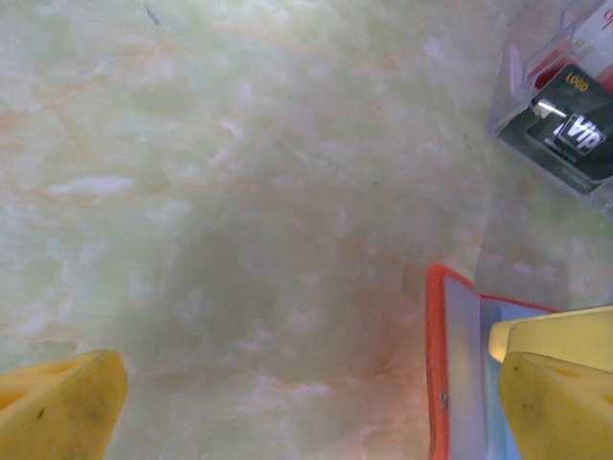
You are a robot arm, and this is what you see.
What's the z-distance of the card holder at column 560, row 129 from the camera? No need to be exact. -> Approximately 24cm
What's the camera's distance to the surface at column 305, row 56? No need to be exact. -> Approximately 21cm
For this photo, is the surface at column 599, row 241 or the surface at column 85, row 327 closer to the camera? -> The surface at column 85, row 327
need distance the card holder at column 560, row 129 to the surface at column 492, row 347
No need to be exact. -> Approximately 16cm
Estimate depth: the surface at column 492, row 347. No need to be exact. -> Approximately 17cm
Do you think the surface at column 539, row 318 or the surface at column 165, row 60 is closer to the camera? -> The surface at column 539, row 318
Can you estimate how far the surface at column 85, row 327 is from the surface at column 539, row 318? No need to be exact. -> Approximately 16cm
